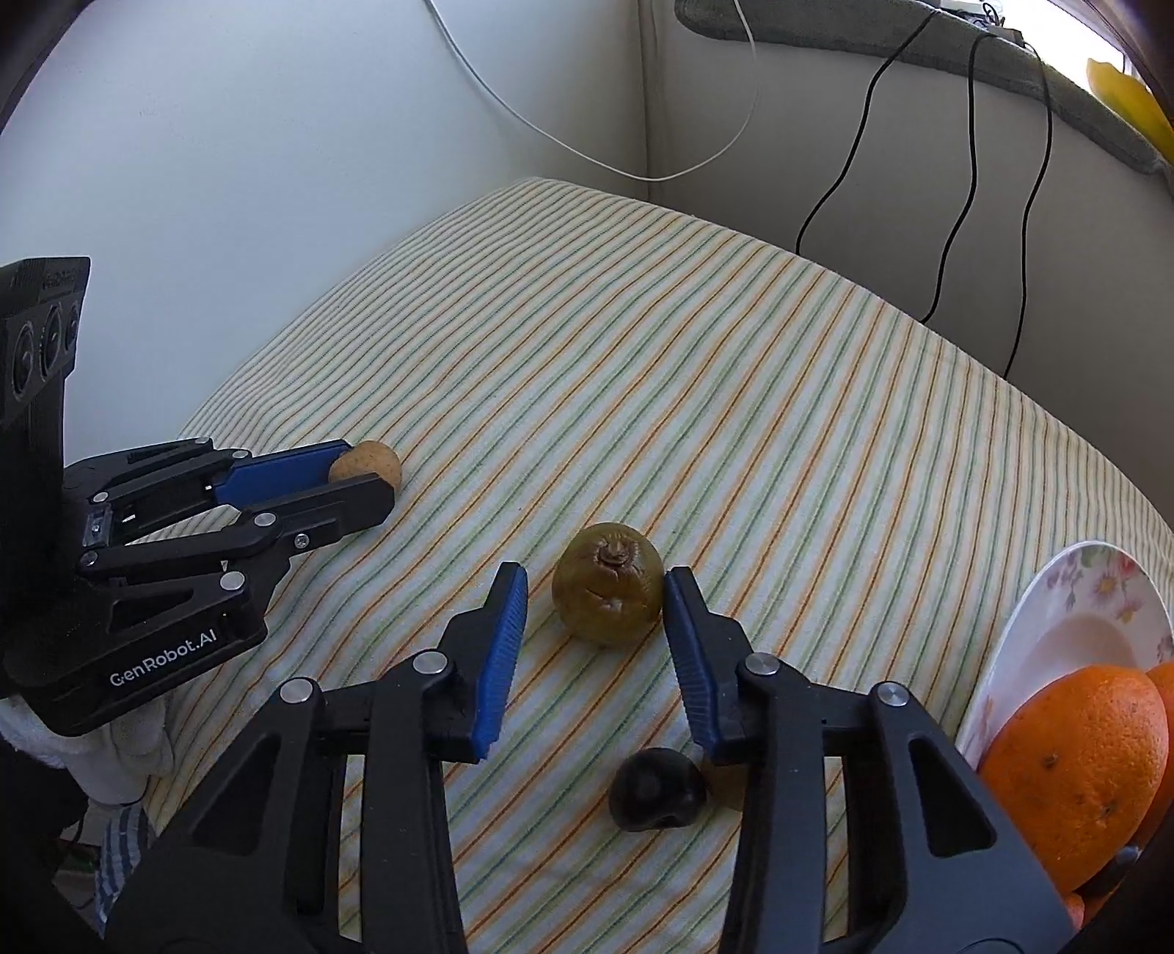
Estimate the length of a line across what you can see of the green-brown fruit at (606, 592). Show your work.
Real span ≈ 3.4 cm
Endpoints: (603, 645), (611, 523)
Apparent span = sqrt((611 - 603)^2 + (645 - 523)^2) = 122 px
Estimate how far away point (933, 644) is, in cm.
10.8
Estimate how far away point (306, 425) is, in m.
0.182
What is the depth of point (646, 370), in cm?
18.1
